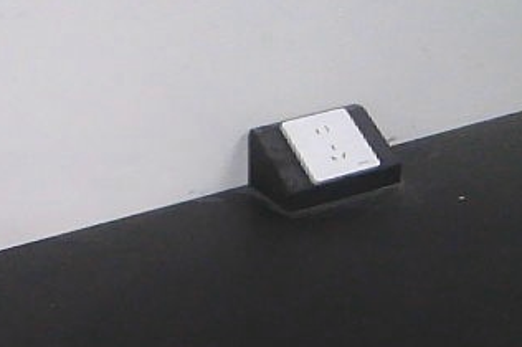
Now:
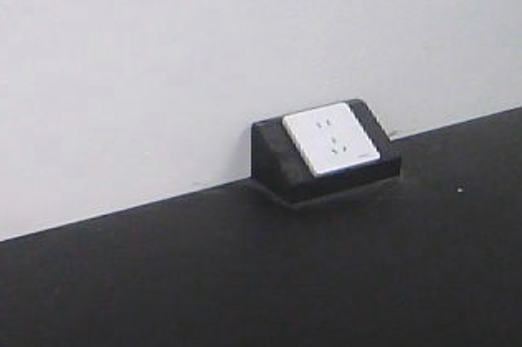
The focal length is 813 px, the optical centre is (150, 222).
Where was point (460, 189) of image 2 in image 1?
[461, 197]
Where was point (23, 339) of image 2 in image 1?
out of view
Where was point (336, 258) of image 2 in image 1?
[337, 269]
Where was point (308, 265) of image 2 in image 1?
[309, 276]
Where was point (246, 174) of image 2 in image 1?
[244, 182]
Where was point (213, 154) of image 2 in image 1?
[210, 162]
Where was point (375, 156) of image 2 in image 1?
[375, 163]
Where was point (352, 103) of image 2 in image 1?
[351, 108]
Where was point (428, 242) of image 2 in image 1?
[431, 252]
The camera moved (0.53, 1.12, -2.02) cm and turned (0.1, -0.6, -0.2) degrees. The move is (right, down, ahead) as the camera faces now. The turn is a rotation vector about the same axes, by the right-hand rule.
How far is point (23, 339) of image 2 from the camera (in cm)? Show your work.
Same point in image 1: out of view, so can't triangulate
Estimated depth ≈ 69.9 cm
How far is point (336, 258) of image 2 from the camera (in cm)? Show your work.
Same point in image 1: (337, 269)
Lens distortion: small
With the camera's turn undone = (337, 269) rotated by (-0.1, 0.6, 0.2) degrees = (346, 271)
Disparity in y = 271 - 258 = 13 px
Pixels from centre = 271 - 222 = 49 px
Depth = (focal length * move down - pixels from centre * move ahead) / disparity = (813 * 1.12 - 49 * (-2.02)) / 13 = (910.56 - (-98.98)) / 13 = 1009.54 / 13 = 77.7 cm
